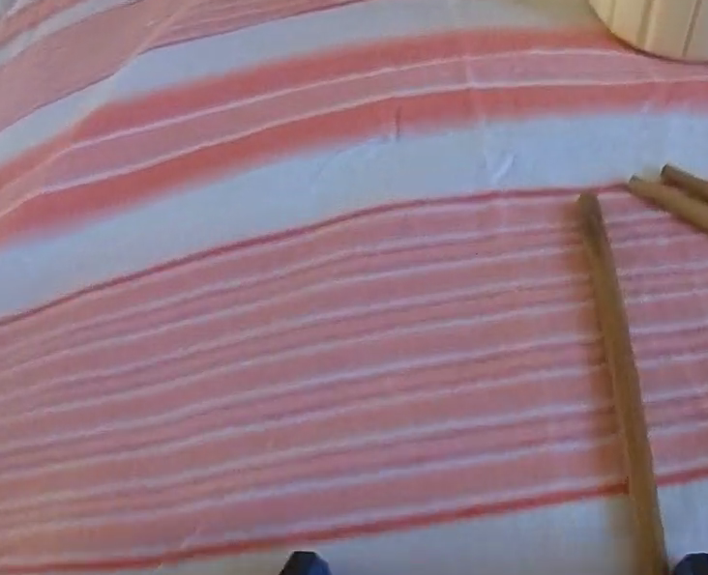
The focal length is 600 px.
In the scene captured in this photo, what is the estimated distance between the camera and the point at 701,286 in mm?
129

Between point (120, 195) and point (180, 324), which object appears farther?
point (120, 195)

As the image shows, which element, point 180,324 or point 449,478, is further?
point 180,324

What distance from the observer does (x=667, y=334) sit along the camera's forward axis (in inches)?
4.90

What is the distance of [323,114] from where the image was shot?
0.602ft

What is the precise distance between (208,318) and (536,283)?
0.274ft

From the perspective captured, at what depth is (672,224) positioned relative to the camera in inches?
5.50

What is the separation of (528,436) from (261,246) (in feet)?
0.28

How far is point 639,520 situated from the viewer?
0.343 feet

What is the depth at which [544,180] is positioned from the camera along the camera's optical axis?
154mm

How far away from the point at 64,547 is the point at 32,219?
0.386 feet

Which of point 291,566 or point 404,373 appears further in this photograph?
point 404,373

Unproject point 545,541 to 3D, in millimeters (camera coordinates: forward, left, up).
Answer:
(107, -37, -51)

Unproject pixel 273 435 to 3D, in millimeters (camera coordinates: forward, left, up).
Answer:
(133, 19, -33)

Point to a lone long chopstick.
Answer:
(634, 446)

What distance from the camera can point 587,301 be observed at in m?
0.13

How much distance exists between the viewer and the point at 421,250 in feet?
0.49

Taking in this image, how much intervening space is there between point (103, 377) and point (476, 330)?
0.10 meters
